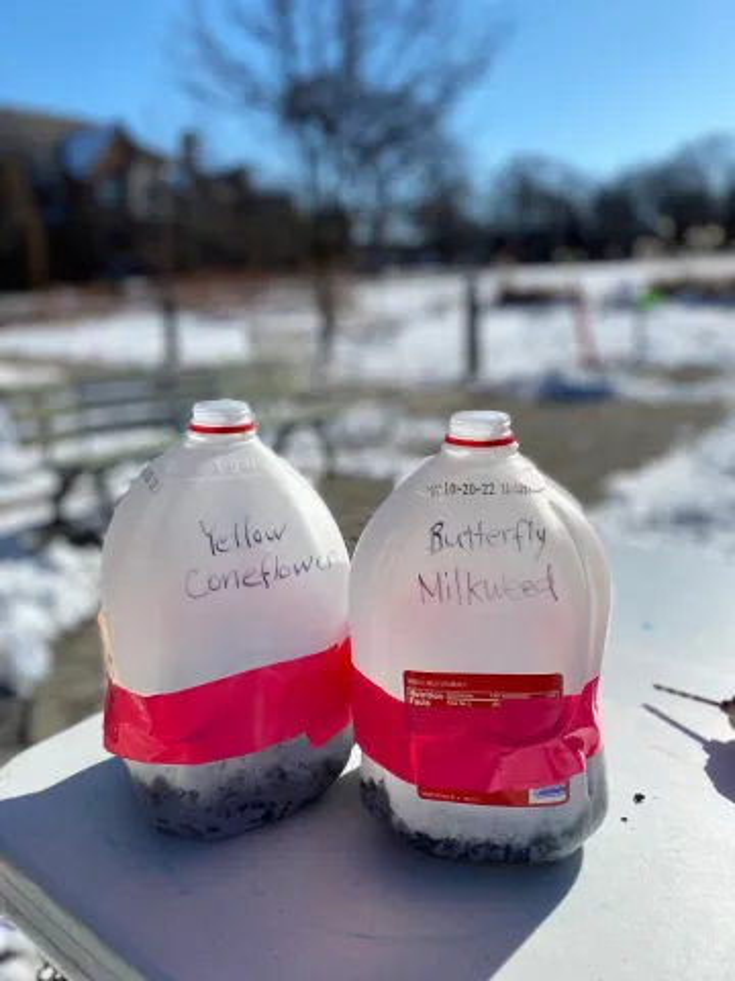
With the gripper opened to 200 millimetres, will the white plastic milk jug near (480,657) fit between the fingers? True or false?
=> true
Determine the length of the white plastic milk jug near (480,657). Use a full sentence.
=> Judging from the image, the white plastic milk jug near (480,657) is about 253 millimetres long.
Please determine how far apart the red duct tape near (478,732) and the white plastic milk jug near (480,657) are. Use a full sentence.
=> From the red duct tape near (478,732) to the white plastic milk jug near (480,657) it is 45 millimetres.
